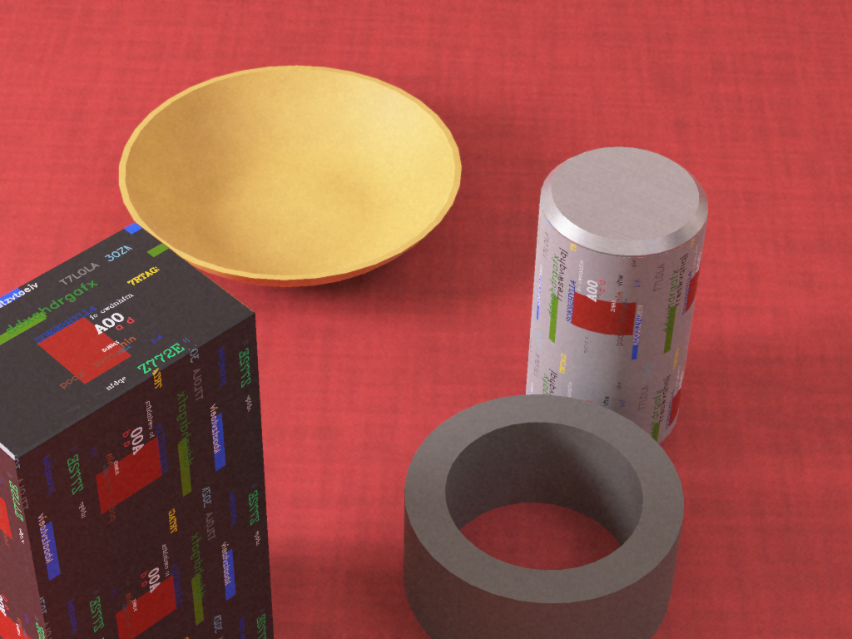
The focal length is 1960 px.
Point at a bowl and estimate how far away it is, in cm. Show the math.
Pixel: (290, 175)
Edges: (119, 176), (460, 176)
Apparent size = 460 − 119 = 341 px
Actual size ≈ 15.9 cm
Distance from the camera = focal length × actual size / apparent size = 1960 × 15.9 / 341 = 91.4 cm
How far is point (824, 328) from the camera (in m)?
0.893
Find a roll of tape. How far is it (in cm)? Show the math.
Pixel: (547, 469)
Edges: (404, 516), (682, 516)
Apparent size = 682 − 404 = 278 px
Actual size ≈ 10.5 cm
Distance from the camera = focal length × actual size / apparent size = 1960 × 10.5 / 278 = 74.0 cm
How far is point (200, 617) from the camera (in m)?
0.712
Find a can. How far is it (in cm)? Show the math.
Pixel: (616, 283)
Edges: (594, 403), (632, 148)
Apparent size = √((632 − 594)² + (403 − 148)²) = 258 px
Actual size ≈ 10.5 cm
Distance from the camera = focal length × actual size / apparent size = 1960 × 10.5 / 258 = 79.8 cm
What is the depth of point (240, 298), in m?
0.901
